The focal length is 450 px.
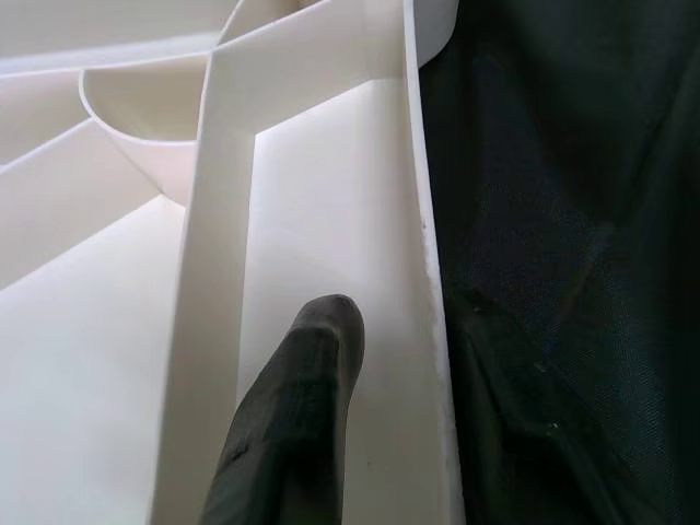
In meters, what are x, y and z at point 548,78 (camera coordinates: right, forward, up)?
(0.085, 0.189, 0.080)

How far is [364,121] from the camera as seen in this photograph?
17.0 cm

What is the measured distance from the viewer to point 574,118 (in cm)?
17.9

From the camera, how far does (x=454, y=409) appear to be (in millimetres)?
72

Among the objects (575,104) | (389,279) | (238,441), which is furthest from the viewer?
(575,104)

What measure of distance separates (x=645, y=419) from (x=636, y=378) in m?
0.012

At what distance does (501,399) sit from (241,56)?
5.77 inches

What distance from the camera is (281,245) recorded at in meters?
0.157

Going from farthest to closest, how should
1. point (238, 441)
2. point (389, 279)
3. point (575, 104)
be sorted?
point (575, 104) → point (389, 279) → point (238, 441)

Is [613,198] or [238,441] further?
[613,198]

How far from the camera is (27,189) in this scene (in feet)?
0.519

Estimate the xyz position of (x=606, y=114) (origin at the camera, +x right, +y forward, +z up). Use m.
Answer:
(0.103, 0.178, 0.061)

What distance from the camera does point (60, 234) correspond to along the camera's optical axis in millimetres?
174

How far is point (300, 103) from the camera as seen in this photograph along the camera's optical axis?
6.94 inches

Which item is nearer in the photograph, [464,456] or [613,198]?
[464,456]

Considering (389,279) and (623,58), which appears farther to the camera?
(623,58)

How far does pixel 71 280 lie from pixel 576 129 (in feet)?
0.689

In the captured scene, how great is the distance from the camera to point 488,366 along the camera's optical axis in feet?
0.212

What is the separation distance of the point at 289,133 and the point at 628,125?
5.30 inches

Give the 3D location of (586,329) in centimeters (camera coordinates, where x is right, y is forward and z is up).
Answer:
(7.5, 14.1, -2.1)

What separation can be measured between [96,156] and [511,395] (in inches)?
6.28

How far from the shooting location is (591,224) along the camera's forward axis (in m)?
0.158

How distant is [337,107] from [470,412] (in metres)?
0.140
